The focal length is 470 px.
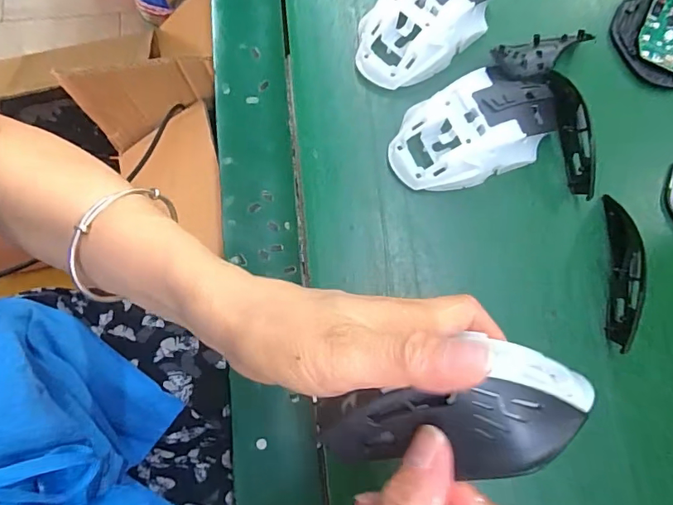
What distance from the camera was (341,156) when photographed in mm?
330

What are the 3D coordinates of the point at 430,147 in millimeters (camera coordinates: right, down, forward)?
(63, -70, 314)

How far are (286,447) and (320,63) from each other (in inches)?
10.51

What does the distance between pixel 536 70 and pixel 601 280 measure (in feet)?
0.483

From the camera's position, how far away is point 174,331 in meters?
0.415

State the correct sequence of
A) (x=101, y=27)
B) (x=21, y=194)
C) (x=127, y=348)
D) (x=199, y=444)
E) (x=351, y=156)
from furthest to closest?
(x=101, y=27)
(x=199, y=444)
(x=127, y=348)
(x=351, y=156)
(x=21, y=194)

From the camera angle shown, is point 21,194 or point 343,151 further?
point 343,151

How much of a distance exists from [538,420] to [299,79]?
278mm

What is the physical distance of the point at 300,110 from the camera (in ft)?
1.126

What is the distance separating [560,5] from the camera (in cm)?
35.5

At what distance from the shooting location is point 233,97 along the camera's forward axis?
0.335m

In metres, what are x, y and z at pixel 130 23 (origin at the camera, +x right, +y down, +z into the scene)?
(-0.518, -0.576, 1.183)

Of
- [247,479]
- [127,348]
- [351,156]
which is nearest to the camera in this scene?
[247,479]

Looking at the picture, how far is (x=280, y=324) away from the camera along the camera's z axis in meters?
0.184

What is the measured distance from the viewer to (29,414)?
0.789 feet

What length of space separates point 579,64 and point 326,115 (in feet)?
0.633

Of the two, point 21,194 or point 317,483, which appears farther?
point 317,483

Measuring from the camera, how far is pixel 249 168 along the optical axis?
0.323 meters

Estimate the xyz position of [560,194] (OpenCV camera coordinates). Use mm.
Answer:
(154, -40, 325)

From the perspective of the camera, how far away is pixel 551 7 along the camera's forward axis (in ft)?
1.162

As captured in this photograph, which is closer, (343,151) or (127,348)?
(343,151)

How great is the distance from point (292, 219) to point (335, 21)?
15.9 centimetres

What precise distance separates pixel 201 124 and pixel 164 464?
1.351ft
